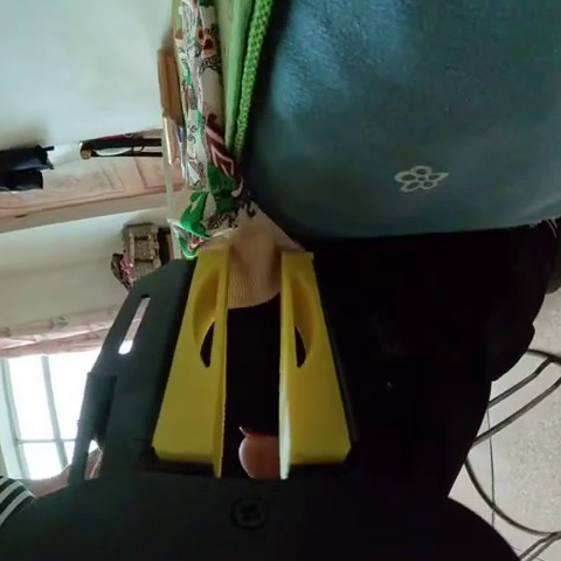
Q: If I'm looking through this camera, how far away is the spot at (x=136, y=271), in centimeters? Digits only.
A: 249.4
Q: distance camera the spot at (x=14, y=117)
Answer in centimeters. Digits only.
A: 104.3
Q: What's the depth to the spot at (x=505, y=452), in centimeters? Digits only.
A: 58.1
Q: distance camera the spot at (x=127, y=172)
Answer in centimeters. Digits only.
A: 193.9
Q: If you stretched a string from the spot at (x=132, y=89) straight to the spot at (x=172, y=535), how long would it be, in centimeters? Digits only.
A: 153.9
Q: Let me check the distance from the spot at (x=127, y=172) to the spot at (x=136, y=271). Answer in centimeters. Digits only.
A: 86.7
